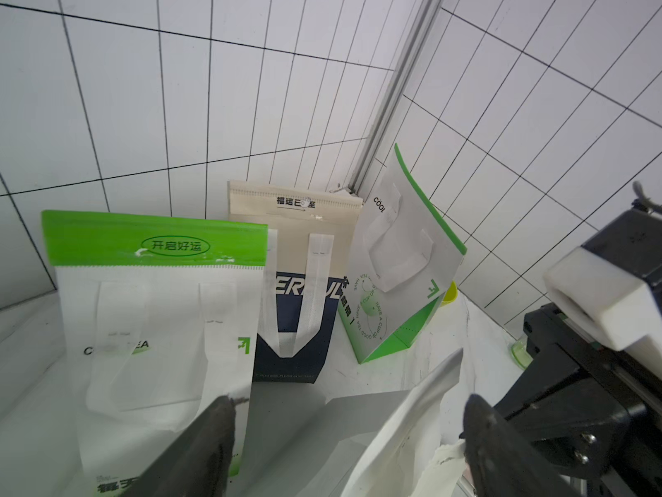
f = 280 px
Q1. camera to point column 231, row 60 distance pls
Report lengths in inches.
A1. roughly 14.7 inches

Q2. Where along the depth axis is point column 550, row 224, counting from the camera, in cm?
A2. roughly 57.3 centimeters

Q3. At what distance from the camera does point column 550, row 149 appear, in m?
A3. roughly 0.534 meters

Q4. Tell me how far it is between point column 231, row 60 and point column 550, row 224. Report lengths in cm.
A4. roughly 65.4 centimeters

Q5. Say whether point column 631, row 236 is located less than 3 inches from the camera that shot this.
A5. no

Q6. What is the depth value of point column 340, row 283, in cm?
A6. roughly 32.3 centimeters

